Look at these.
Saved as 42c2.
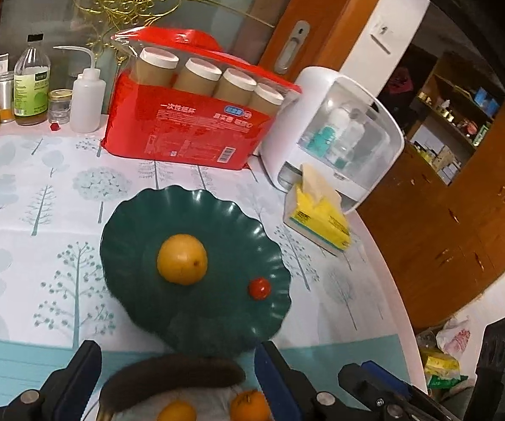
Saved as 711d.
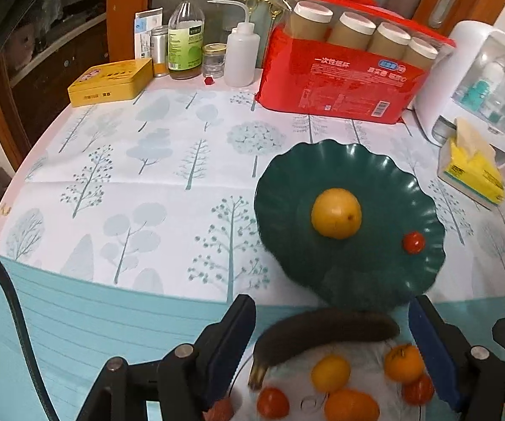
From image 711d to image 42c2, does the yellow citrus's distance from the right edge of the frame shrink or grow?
grow
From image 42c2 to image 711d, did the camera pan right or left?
left
